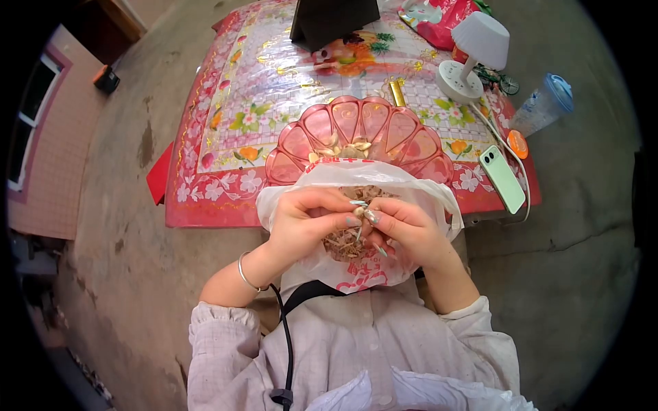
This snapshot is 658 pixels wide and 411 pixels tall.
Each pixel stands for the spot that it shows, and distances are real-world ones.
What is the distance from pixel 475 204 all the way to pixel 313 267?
13.46 inches

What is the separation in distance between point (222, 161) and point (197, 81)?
1.130 ft

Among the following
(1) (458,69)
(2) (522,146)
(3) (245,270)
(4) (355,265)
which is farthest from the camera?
(1) (458,69)

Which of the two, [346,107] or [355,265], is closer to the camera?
[355,265]

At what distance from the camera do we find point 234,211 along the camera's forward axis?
0.398 m

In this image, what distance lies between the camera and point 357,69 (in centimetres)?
44.0

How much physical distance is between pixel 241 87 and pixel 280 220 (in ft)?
1.432

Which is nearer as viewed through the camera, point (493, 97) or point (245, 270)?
point (245, 270)

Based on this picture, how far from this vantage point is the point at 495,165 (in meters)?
0.354

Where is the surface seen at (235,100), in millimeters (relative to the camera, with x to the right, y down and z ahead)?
(-231, -251, 455)

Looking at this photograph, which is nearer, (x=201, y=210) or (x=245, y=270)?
(x=245, y=270)

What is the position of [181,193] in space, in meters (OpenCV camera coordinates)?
(-0.348, -0.014, 0.416)

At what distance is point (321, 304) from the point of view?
1.124 feet

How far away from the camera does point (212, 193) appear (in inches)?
16.16

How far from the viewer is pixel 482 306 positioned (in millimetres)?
243

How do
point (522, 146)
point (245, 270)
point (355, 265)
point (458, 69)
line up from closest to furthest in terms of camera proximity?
point (245, 270) → point (355, 265) → point (522, 146) → point (458, 69)

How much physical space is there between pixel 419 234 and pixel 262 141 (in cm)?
36.1

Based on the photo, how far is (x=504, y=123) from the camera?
1.248 ft

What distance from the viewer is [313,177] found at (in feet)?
0.795

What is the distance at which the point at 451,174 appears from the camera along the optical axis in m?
0.272

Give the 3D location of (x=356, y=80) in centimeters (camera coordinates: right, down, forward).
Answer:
(6.7, -27.7, 43.3)

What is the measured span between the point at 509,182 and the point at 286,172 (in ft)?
1.615

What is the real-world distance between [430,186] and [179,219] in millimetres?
505
